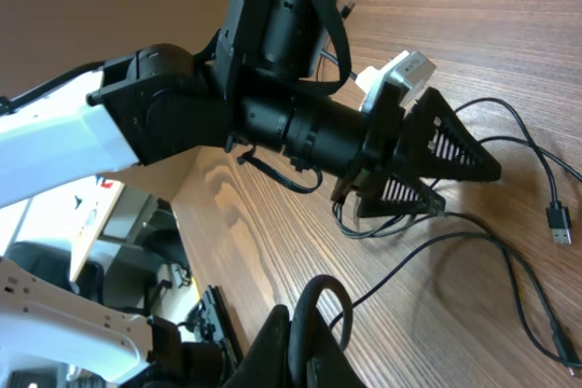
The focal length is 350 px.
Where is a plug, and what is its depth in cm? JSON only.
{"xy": [557, 211], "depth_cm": 27.7}
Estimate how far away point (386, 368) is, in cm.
35.3
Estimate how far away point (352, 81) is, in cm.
53.7
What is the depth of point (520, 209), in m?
0.308
